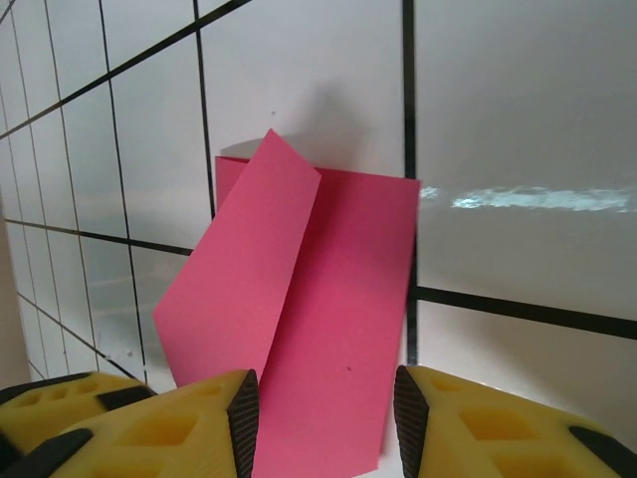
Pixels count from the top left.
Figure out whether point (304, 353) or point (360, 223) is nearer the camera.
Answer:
Point (360, 223).
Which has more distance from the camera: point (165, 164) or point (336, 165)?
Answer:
Point (165, 164).
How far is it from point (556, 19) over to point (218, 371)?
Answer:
Approximately 144 mm.
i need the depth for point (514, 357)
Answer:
Approximately 96 mm.
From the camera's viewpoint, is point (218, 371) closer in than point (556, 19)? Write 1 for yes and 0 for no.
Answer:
0
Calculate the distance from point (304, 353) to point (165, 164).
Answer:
Approximately 122 mm.
